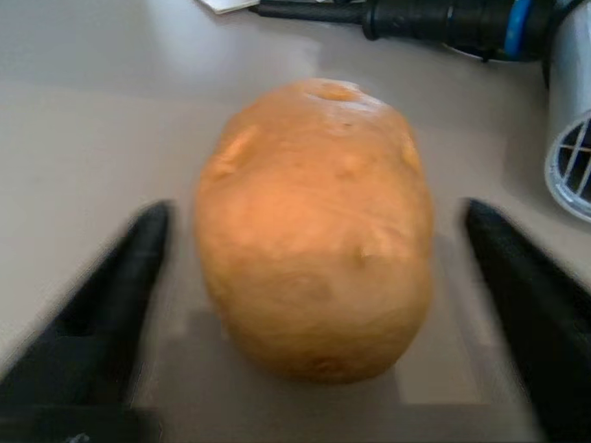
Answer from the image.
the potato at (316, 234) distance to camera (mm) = 80
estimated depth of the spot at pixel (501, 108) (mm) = 223
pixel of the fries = Fries not found
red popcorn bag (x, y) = Can't see any red popcorn bag
